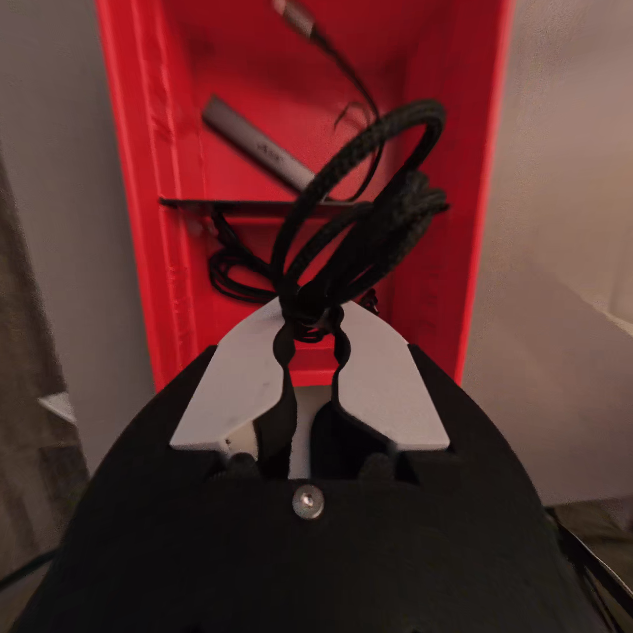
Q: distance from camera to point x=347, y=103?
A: 23.6 centimeters
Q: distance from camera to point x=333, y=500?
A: 5.0 centimeters
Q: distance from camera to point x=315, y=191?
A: 7.6 centimeters
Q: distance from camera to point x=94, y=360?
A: 26.6 centimeters
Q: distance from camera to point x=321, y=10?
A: 18.2 centimeters
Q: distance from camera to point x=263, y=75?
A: 22.5 centimeters
